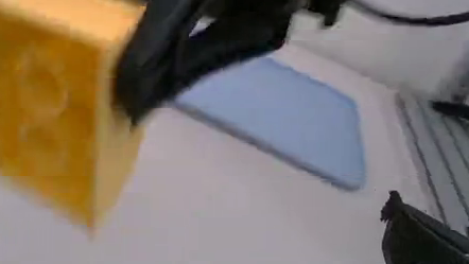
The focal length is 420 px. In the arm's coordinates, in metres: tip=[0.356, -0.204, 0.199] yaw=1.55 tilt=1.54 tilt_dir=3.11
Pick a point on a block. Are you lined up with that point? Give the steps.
Block: pixel (46, 100)
Where the gripper would land, going straight down: below the image
Offset right in the image ~ -0.034 m
Offset up in the image ~ -0.002 m
Image right, in the arm's axes = (cos(yaw), sin(yaw)) = (cos(1.55), sin(1.55)) = (0.021, 1.000)
Image up, in the arm's axes = (-sin(yaw), cos(yaw)) = (-1.000, 0.021)
Move = offset right * image right + offset up * image up = -0.034 * (0.021, 1.000) + (-0.002) * (-1.000, 0.021) = (0.001, -0.034) m
New position = tip + move = (0.356, -0.204) + (0.001, -0.034) = (0.357, -0.238) m
Distance to move = sqrt(0.001**2 + (-0.034)**2) = 0.034 m
Lined up (within 0.02 m)? 0.034 >= 0.02, so no
